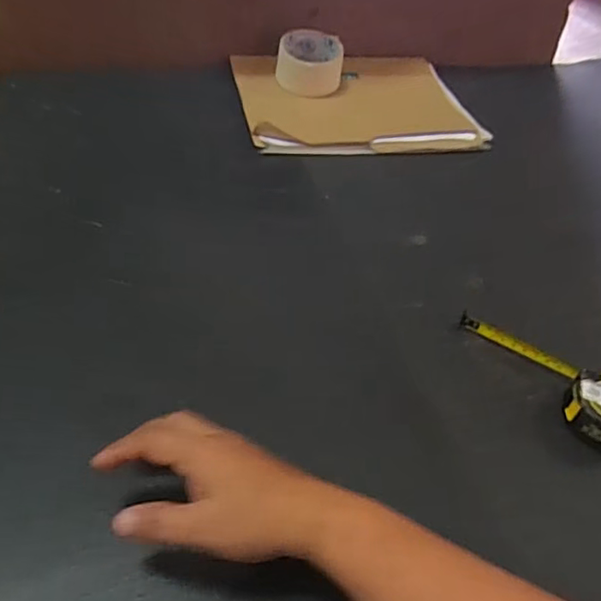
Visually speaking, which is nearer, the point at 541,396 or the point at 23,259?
the point at 541,396

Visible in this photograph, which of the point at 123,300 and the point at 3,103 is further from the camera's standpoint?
the point at 3,103

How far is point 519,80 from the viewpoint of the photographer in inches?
34.46

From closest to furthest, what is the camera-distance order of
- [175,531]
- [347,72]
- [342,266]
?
[175,531] < [342,266] < [347,72]

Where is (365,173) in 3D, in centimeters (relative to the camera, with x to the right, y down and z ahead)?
(7.8, -15.1, 68.3)

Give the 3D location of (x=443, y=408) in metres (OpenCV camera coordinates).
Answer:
(0.114, 0.086, 0.455)

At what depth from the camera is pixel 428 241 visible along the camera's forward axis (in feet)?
1.96

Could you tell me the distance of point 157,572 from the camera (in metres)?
0.35

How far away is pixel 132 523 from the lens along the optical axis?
317 mm

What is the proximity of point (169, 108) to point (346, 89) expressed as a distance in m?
0.25

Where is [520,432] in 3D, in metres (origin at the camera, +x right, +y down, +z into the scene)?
(0.169, 0.102, 0.443)

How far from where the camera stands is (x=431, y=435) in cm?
44.1

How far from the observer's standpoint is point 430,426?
0.45m

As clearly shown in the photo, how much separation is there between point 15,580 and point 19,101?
0.57 meters

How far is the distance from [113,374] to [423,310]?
273 mm

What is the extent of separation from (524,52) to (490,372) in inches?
26.85

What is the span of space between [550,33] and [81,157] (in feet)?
2.45

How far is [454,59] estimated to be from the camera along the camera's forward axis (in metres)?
0.96

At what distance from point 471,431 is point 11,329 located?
373mm

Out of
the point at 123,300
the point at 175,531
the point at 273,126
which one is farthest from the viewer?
the point at 273,126

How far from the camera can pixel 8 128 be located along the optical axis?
660 millimetres

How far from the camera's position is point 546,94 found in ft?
2.85
